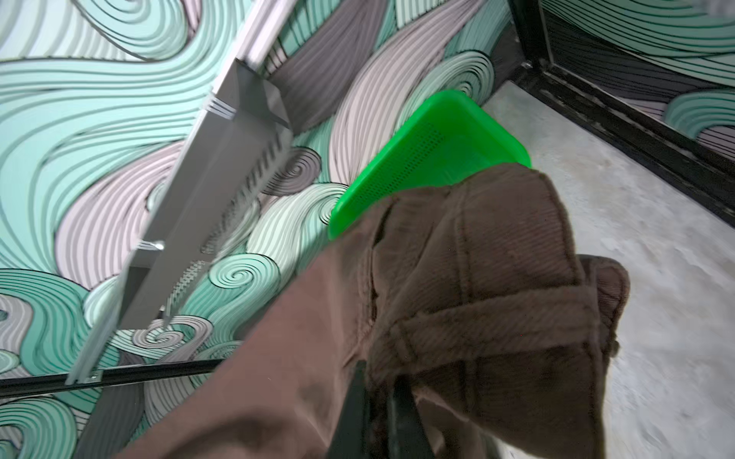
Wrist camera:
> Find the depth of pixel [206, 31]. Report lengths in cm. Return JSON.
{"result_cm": 31.0}
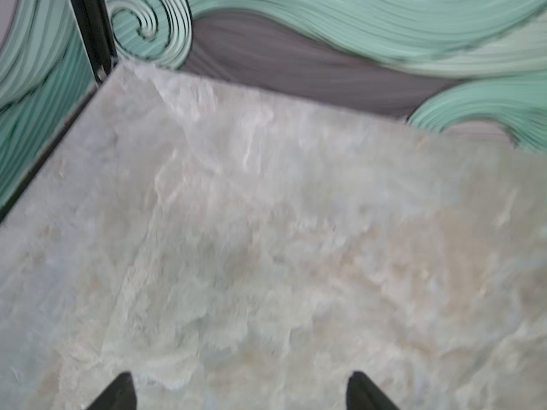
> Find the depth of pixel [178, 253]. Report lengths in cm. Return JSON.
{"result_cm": 26.1}
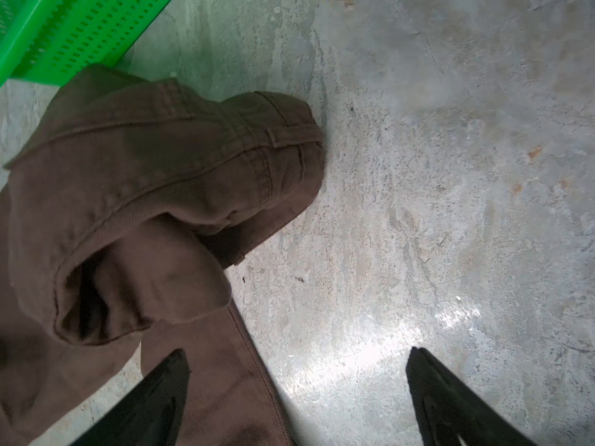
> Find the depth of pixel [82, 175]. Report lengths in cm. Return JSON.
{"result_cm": 10.5}
